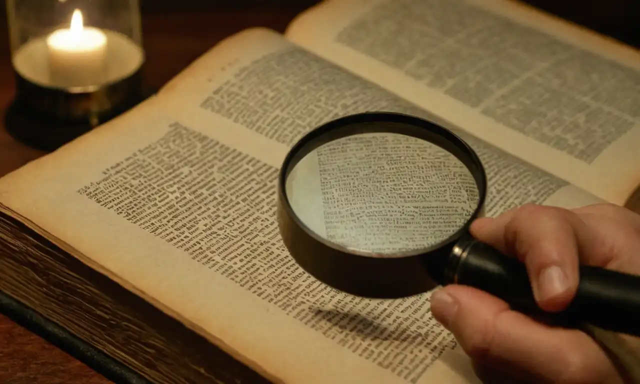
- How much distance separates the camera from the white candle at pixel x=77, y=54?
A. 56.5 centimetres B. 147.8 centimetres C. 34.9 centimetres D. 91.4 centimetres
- A.
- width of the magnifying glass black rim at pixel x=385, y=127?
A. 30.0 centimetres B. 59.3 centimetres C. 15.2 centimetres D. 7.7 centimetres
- D.
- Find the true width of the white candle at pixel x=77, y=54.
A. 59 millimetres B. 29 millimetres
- B.
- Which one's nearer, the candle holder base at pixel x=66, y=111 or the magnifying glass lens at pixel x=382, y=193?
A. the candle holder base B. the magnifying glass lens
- B.
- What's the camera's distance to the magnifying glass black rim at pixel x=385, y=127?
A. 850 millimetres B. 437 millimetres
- B.
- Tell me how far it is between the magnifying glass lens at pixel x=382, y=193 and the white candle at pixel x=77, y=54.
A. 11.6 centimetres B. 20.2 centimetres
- B.
